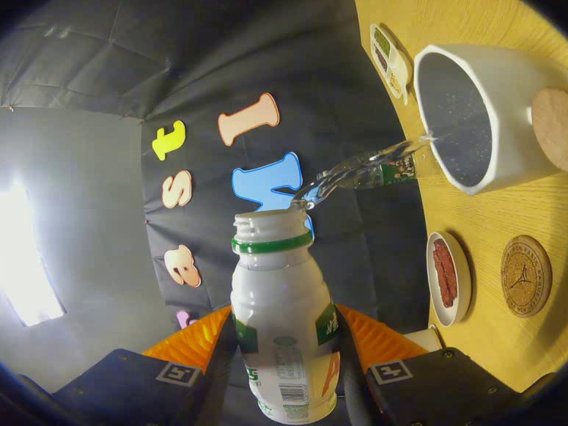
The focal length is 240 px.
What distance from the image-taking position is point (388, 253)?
27.31 inches

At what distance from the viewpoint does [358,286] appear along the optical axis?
734 mm

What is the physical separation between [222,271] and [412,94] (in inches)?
38.47

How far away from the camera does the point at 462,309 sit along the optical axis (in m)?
0.244

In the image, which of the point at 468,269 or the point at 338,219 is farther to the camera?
the point at 338,219

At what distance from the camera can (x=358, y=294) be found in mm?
734

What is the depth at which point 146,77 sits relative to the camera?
76.2 cm

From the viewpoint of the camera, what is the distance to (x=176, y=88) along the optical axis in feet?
2.933

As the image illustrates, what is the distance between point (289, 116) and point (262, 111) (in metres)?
0.117

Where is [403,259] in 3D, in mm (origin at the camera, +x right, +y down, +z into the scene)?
(372, 168, 672)

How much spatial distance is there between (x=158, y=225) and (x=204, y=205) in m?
0.380

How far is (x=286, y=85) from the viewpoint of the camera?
795 millimetres

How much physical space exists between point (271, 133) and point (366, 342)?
0.868 meters

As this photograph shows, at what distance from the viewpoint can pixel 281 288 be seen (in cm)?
9.9

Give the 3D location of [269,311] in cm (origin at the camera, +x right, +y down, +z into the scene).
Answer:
(-0.7, 4.9, 9.7)

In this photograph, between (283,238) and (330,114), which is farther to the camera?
(330,114)

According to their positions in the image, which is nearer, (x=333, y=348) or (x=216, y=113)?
(x=333, y=348)

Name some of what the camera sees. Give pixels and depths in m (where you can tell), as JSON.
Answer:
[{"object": "white cup", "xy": [473, 115]}, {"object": "round cork coaster", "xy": [525, 275]}, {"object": "white plastic bottle", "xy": [282, 320], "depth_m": 0.096}, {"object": "reddish-brown food", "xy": [447, 278], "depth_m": 0.320}]
